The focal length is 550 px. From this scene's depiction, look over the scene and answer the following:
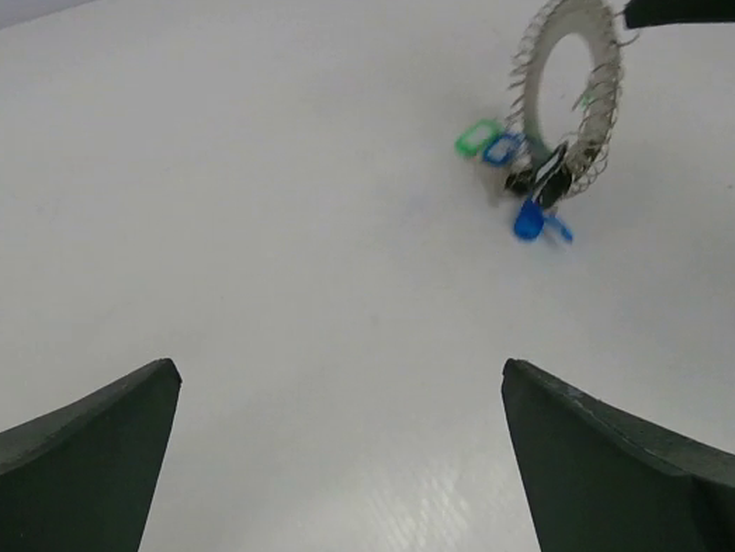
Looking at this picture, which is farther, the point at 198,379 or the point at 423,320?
the point at 423,320

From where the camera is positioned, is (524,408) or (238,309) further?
(238,309)

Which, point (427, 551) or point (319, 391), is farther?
point (319, 391)

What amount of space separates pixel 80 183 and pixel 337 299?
243 mm

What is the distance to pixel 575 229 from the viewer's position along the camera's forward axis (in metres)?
0.478

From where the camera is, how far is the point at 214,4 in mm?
592

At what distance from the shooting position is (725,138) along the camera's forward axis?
1.792 feet

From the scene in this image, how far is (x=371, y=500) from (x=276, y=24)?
1.569ft

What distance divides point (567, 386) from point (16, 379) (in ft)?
1.267

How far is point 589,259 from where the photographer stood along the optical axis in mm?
464

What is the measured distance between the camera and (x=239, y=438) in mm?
364

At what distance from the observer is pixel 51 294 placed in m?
0.405

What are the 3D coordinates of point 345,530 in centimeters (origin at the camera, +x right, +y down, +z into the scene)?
(-1.4, 16.2, 34.2)

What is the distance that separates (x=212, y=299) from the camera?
16.33 inches

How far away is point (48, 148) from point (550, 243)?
441 millimetres

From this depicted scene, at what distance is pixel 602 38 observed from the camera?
372 mm

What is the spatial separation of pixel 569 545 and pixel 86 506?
0.091 meters

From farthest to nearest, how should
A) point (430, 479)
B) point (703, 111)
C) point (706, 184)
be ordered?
point (703, 111) → point (706, 184) → point (430, 479)

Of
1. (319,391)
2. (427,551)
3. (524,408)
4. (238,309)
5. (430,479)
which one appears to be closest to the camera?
(524,408)

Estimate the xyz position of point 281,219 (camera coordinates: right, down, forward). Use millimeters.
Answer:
(-71, -46, 458)

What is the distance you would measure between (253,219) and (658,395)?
33.9cm

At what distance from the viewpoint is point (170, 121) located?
1.647 feet

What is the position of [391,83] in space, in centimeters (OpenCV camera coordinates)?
(2.3, -18.7, 54.9)
